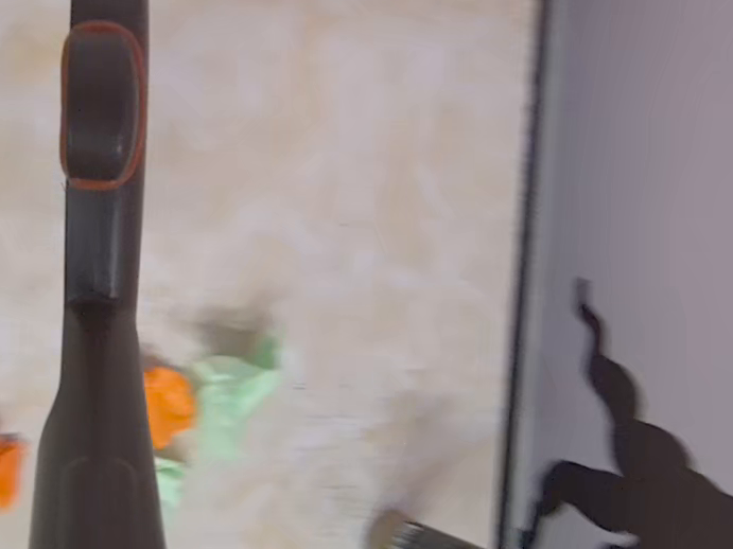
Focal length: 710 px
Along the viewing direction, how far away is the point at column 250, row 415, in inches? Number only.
15.6
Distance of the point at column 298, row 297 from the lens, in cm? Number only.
41.6
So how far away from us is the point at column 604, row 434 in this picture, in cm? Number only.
55.6
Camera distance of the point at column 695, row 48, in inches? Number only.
21.2
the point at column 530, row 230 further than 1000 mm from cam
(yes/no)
no
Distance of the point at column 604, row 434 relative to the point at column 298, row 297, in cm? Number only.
24.6
